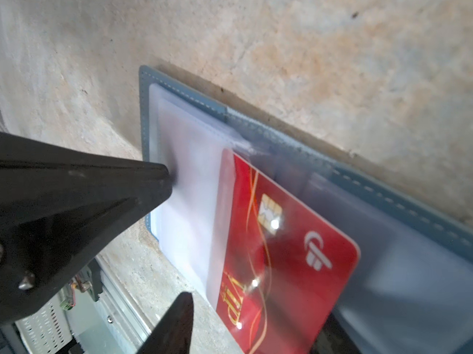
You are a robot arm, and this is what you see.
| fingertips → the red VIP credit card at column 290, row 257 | 0.034 metres |
